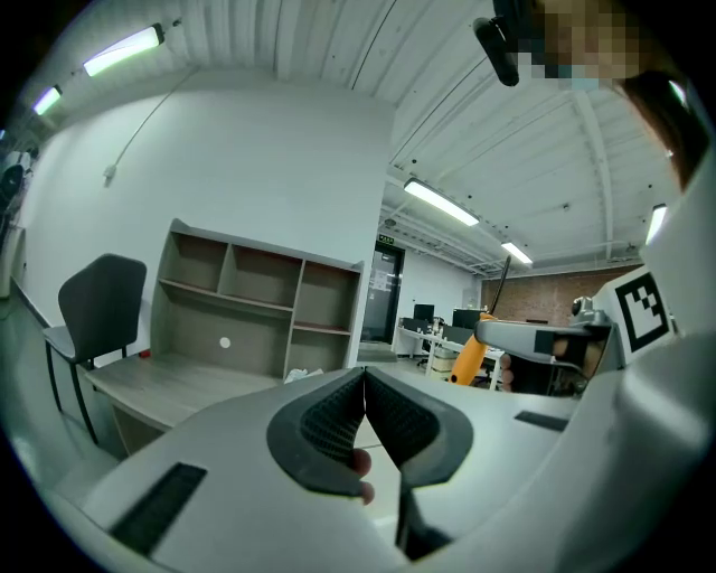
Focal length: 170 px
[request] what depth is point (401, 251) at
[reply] 4.04 m
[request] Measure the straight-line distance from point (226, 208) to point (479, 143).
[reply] 2.23 m
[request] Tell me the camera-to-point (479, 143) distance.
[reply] 1.22 m
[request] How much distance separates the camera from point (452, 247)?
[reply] 3.84 m
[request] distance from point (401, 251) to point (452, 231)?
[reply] 1.31 m
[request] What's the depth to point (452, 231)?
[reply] 3.08 m
